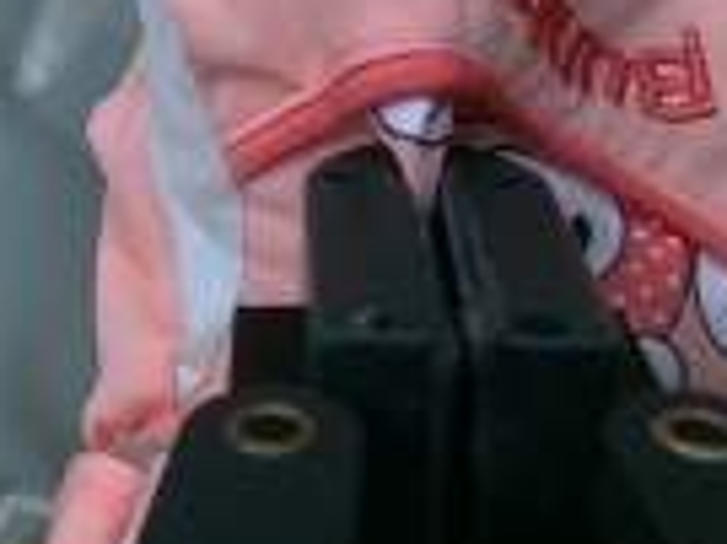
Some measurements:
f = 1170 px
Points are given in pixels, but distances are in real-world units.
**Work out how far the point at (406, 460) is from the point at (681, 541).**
They're about 1.9 centimetres apart.

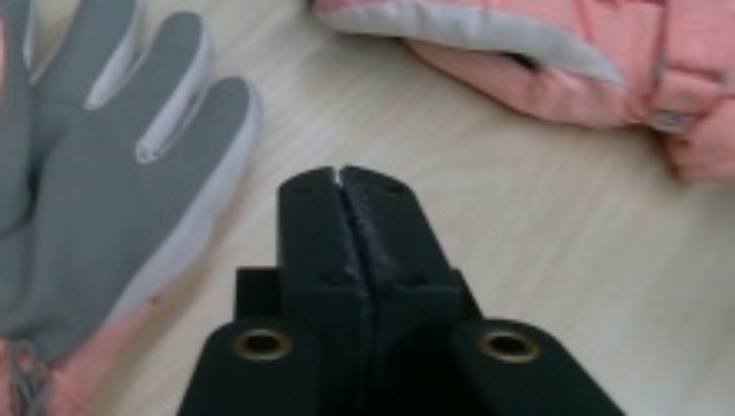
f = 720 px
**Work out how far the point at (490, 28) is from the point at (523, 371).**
They're about 22.3 centimetres apart.

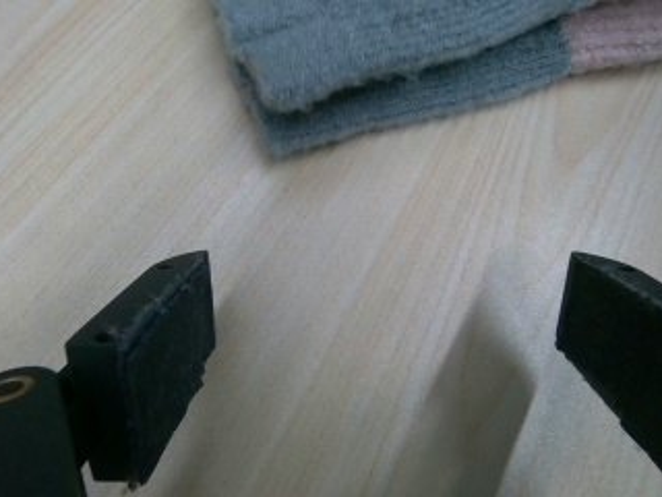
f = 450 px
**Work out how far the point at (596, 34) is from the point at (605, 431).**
They're about 11.4 centimetres apart.

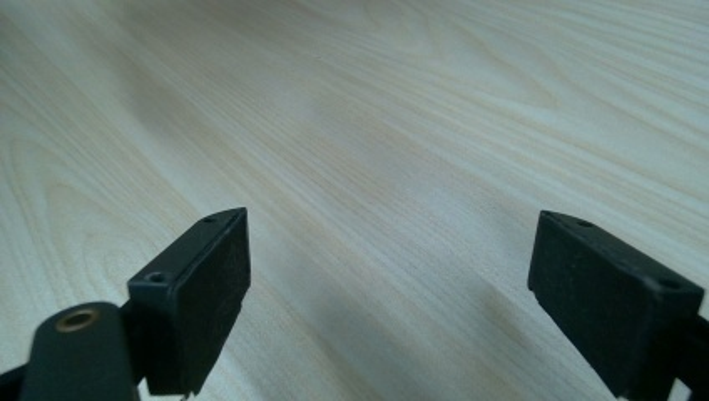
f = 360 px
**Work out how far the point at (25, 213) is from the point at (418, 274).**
They're about 16.6 centimetres apart.

